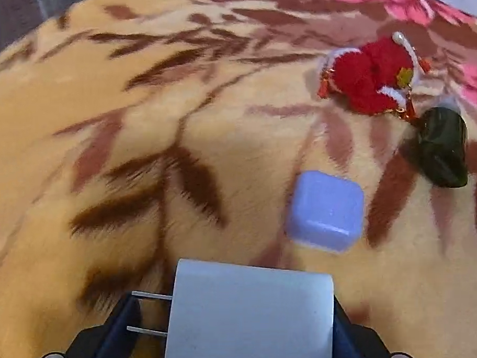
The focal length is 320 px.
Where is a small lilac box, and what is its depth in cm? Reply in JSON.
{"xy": [326, 218], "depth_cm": 12.8}
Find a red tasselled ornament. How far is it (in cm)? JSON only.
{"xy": [371, 82], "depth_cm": 16.7}
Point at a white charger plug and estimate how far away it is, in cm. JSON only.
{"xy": [250, 331], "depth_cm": 9.4}
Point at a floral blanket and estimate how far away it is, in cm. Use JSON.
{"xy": [70, 205], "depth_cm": 15.0}
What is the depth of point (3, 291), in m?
0.12
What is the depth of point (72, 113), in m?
0.20
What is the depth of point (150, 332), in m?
0.10
